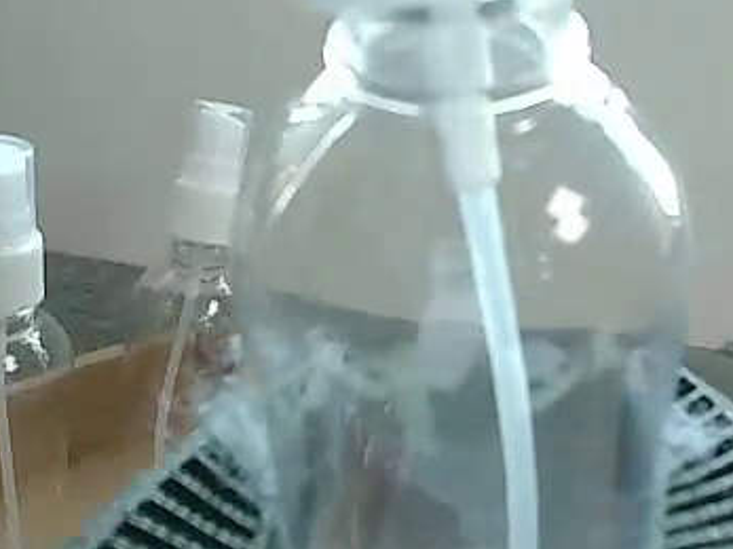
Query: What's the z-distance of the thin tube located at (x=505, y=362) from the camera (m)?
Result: It's roughly 0.093m from the lens.
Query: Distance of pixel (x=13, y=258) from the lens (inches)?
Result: 10.1in from the camera.
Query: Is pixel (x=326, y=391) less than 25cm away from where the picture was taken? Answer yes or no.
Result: yes
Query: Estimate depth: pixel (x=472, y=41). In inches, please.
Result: It's about 3.3in away.
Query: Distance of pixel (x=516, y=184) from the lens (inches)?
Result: Estimated at 3.5in.
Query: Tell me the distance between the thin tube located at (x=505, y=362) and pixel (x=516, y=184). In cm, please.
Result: I get 1.7cm.
